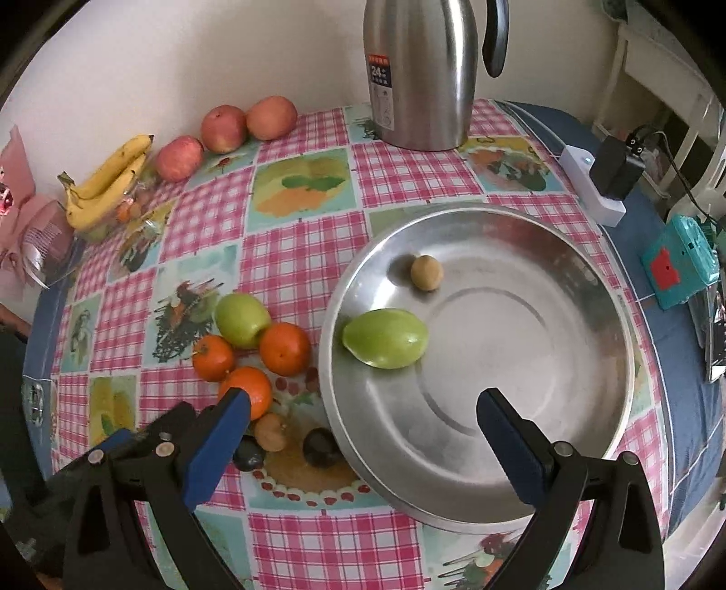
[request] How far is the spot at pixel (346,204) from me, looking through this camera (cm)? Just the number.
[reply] 25.7
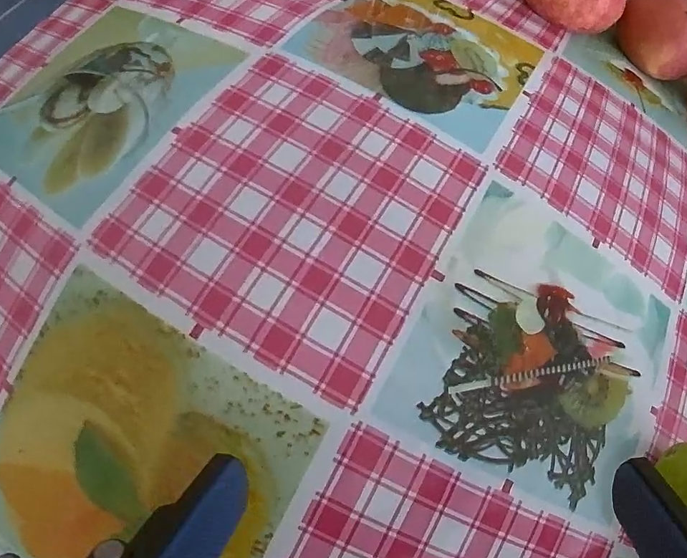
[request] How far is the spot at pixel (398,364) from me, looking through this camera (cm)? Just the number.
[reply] 15.3
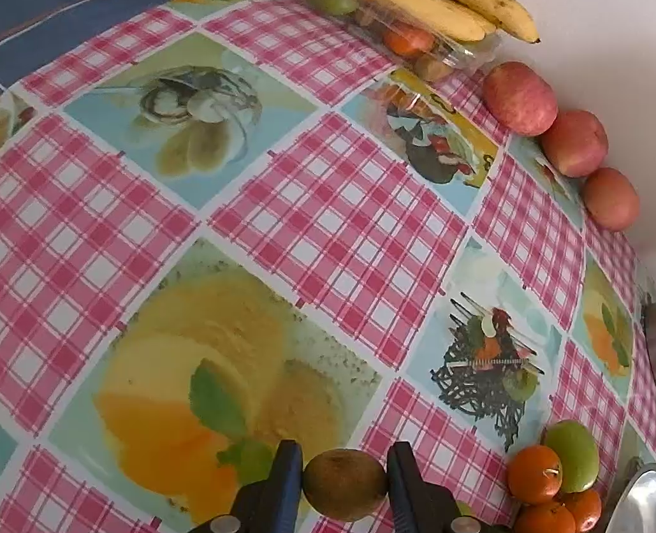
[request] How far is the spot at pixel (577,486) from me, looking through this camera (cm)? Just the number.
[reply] 18.6
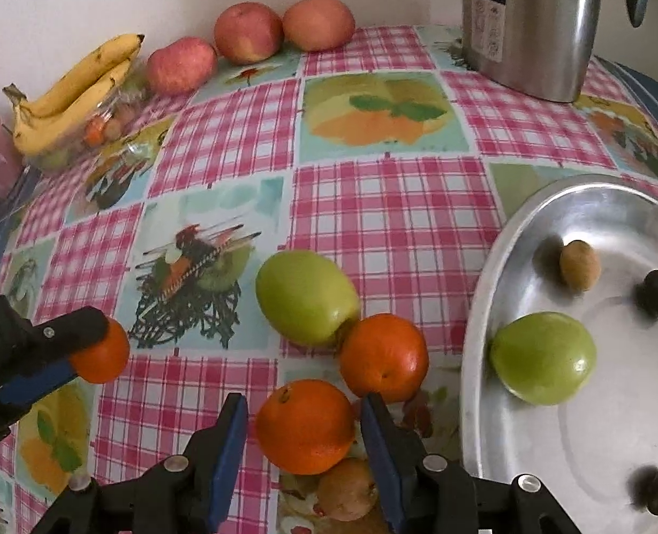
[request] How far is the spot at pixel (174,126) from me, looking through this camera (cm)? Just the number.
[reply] 27.9
